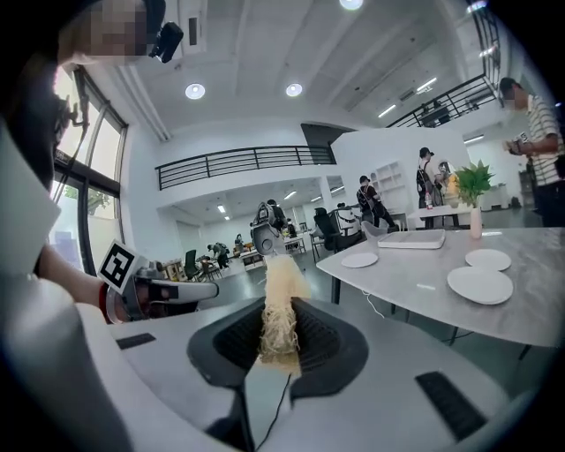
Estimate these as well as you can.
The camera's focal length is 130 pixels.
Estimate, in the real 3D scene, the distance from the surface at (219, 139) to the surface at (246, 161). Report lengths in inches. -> 44.8 in.
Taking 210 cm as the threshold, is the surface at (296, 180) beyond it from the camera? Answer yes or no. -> Yes.
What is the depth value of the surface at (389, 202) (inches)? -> 120.5 in.
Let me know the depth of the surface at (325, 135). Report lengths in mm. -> 4840 mm.
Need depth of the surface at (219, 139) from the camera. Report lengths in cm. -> 346.6 cm.
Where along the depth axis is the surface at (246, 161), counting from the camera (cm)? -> 376.1 cm.
